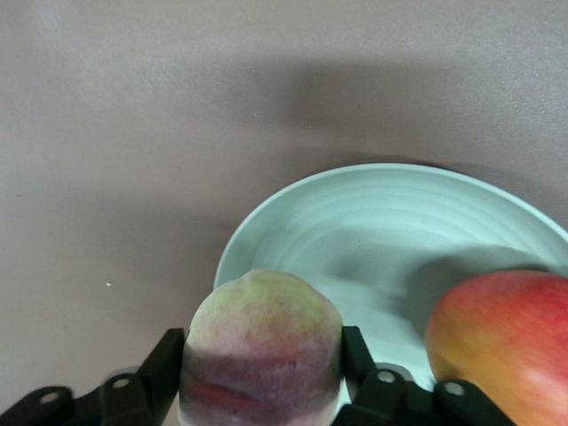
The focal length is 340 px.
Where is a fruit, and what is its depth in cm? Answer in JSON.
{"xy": [263, 345], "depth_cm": 12.2}
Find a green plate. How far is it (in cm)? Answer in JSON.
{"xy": [382, 235], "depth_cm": 20.3}
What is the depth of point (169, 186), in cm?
25.4
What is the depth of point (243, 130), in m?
0.22
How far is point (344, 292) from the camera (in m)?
0.22
